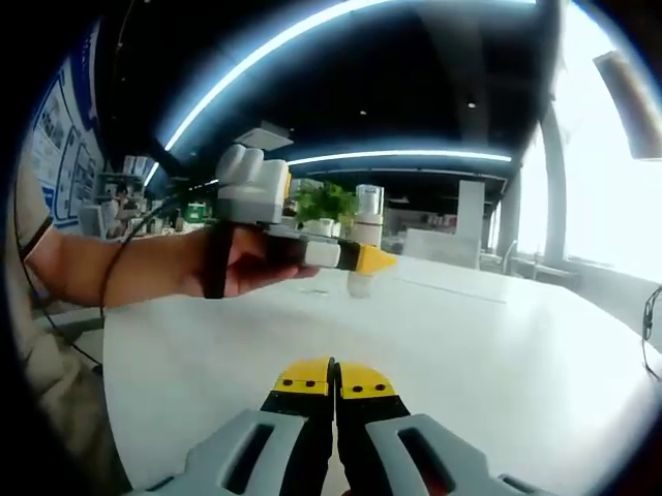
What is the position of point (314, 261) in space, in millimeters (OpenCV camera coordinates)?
(-22, 6, 191)

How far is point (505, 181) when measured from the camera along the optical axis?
368.7cm

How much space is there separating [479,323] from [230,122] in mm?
4232

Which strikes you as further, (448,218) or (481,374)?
(448,218)

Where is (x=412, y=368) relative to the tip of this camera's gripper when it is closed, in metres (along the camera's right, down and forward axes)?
(0.052, 0.044, 0.039)

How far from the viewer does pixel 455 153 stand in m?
3.164

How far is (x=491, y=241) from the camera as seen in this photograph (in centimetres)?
433.9

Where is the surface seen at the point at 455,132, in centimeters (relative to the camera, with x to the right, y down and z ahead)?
(180.6, -190.8, 269.4)

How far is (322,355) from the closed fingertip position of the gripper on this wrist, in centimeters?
6.6

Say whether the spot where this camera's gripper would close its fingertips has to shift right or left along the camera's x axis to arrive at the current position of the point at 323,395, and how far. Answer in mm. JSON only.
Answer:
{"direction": "left", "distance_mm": 18}

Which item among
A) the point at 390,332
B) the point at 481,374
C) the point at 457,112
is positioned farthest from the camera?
the point at 457,112

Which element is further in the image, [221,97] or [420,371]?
[221,97]

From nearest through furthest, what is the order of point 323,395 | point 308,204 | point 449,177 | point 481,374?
point 323,395, point 481,374, point 308,204, point 449,177

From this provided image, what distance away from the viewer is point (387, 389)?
0.251 feet

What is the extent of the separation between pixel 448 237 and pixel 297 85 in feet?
8.615

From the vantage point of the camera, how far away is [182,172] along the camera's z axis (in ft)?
13.587

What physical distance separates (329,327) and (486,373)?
0.577ft

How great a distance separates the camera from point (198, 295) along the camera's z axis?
0.180 meters

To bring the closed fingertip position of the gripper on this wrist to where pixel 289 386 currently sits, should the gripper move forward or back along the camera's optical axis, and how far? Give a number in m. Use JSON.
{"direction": "back", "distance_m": 0.052}

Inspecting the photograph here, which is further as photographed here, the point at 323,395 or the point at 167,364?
the point at 167,364

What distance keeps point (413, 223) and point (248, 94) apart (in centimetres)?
437.8

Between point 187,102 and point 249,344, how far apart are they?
12.979 feet

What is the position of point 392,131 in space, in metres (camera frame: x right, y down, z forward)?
(0.863, -2.018, 3.120)

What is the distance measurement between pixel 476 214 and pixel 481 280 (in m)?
4.693

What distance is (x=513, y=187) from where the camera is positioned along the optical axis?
3.249 metres

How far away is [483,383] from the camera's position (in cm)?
13.3

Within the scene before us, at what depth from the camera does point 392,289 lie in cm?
43.8
